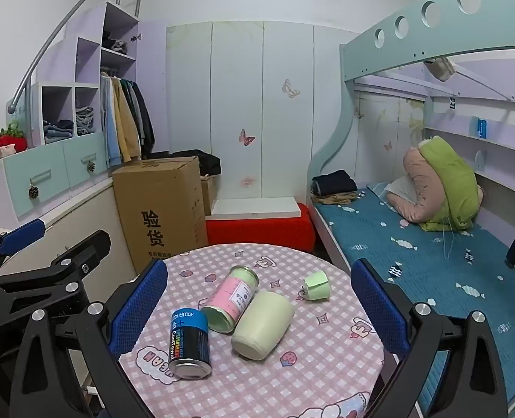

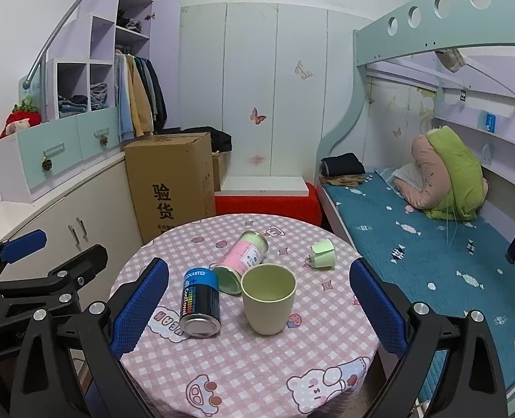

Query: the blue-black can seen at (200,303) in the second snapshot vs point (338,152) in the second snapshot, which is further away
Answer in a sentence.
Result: It's point (338,152) in the second snapshot.
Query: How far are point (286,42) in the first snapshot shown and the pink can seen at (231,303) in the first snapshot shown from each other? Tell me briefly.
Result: Roughly 1820 mm.
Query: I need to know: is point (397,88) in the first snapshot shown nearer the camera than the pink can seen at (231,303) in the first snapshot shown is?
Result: no
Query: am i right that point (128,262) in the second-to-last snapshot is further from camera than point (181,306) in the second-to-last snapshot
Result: yes
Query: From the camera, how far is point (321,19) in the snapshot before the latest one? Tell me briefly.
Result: Maybe 1357 mm.
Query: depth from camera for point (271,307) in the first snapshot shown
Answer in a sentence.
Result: That's 360 mm.
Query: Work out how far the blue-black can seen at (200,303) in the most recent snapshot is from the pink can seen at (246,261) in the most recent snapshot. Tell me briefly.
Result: ~130 mm
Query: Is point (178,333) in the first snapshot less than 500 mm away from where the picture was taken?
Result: yes
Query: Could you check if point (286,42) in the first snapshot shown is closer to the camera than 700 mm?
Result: no
